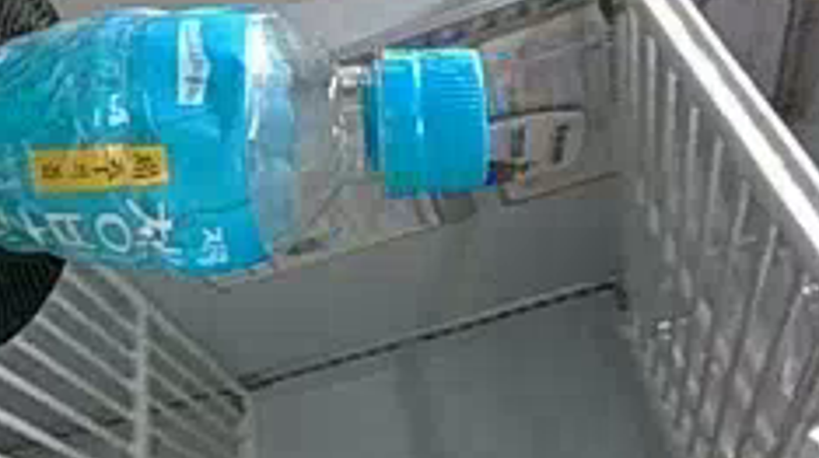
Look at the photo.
- Determine whether the blue cap at pixel (x=428, y=103) is wider than 0.7 centimeters. True or false?
- true
